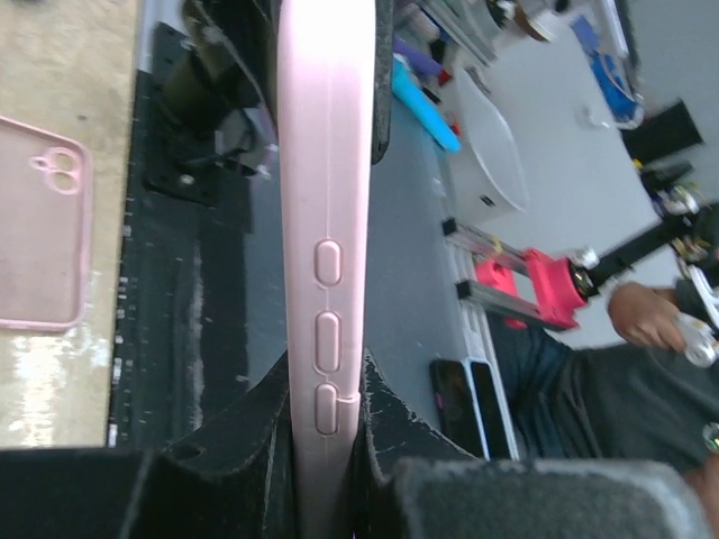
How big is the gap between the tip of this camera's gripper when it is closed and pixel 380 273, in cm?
47.5

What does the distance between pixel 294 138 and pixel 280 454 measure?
0.177 feet

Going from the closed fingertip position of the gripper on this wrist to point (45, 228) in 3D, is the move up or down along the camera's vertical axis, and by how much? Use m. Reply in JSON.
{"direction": "up", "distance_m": 0.055}

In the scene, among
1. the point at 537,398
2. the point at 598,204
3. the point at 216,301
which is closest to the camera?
the point at 216,301

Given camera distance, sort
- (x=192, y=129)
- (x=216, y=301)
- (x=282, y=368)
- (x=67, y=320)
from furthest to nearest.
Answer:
(x=192, y=129), (x=216, y=301), (x=67, y=320), (x=282, y=368)

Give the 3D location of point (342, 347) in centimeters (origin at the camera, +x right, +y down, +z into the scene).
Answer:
(-0.3, 1.2, 7.6)

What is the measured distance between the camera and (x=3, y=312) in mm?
300

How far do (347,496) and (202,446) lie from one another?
0.03m

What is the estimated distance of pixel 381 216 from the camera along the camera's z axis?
26.64 inches

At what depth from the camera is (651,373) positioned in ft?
2.88

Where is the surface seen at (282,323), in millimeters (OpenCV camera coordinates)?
(-74, 52, 463)

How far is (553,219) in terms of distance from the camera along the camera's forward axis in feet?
8.07

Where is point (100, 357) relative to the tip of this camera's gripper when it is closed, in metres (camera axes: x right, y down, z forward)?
(-0.173, 0.036, 0.187)

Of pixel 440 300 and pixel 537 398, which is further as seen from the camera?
pixel 537 398

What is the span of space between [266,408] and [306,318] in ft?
0.09

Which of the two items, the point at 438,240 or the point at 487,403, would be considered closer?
the point at 487,403

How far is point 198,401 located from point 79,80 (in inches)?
11.31

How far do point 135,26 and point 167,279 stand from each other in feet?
0.88

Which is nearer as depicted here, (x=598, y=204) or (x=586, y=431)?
(x=586, y=431)

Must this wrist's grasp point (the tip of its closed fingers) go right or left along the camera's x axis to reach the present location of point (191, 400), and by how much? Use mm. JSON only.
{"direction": "left", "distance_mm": 120}

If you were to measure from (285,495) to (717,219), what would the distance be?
0.98 metres

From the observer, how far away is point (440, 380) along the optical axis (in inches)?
24.30

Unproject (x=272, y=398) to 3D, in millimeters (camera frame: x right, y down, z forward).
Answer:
(-18, 26, 97)

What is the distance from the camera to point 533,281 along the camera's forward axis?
0.96m

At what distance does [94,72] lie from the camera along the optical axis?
419mm

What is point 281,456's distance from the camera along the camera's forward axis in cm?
8.5

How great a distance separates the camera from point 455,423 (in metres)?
0.60
